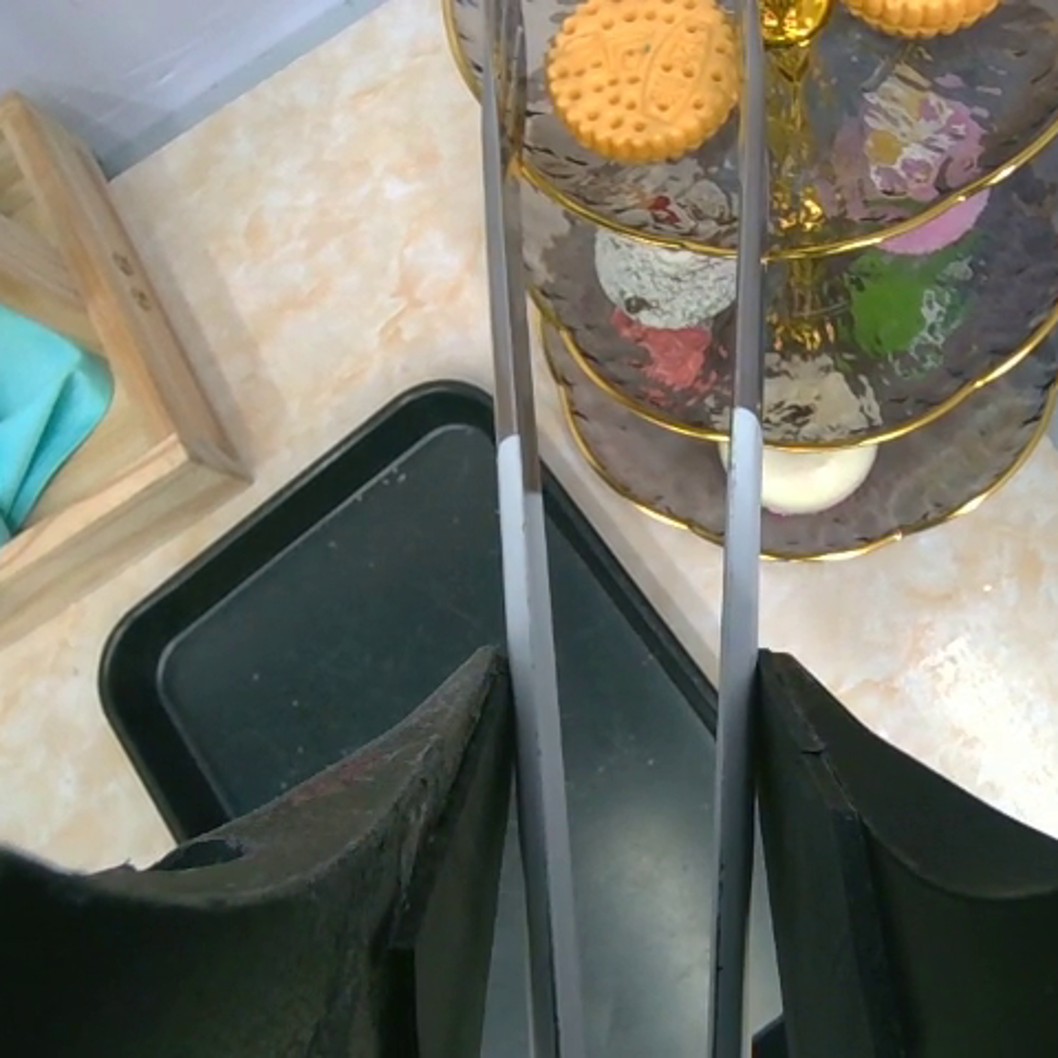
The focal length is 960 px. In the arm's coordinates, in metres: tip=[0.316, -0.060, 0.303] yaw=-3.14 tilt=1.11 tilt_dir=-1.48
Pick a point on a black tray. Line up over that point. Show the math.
Black tray: pixel (307, 629)
Where the gripper would land: (770, 727)
Error right in the picture: about -0.226 m
Error up in the picture: about 0.048 m
Picture right, in the arm's axes = (cos(yaw), sin(yaw)) = (cos(-3.14), sin(-3.14)) = (-1.000, -0.002)
Picture up, in the arm's axes = (-sin(yaw), cos(yaw)) = (0.002, -1.000)
Move = error right * picture right + error up * picture up = -0.226 * (-1.000, -0.002) + 0.048 * (0.002, -1.000) = (0.226, -0.048) m
Target = tip + move = (0.316, -0.060) + (0.226, -0.048) = (0.542, -0.108) m
Distance to move = sqrt(0.226^2 + (-0.048)^2) = 0.231 m
Lined up already (within 0.02 m)? 0.231 >= 0.02, so no
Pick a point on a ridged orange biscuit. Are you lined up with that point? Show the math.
Ridged orange biscuit: pixel (664, 115)
Where the gripper would land: (770, 727)
Error right in the picture: about -0.004 m
Error up in the picture: about 0.127 m
Picture right, in the arm's axes = (cos(yaw), sin(yaw)) = (cos(-3.14), sin(-3.14)) = (-1.000, -0.002)
Picture up, in the arm's axes = (-sin(yaw), cos(yaw)) = (0.002, -1.000)
Move = error right * picture right + error up * picture up = -0.004 * (-1.000, -0.002) + 0.127 * (0.002, -1.000) = (0.004, -0.127) m
Target = tip + move = (0.316, -0.060) + (0.004, -0.127) = (0.320, -0.187) m
Distance to move = sqrt(0.004^2 + (-0.127)^2) = 0.127 m
Lined up (within 0.02 m)? 0.127 >= 0.02, so no
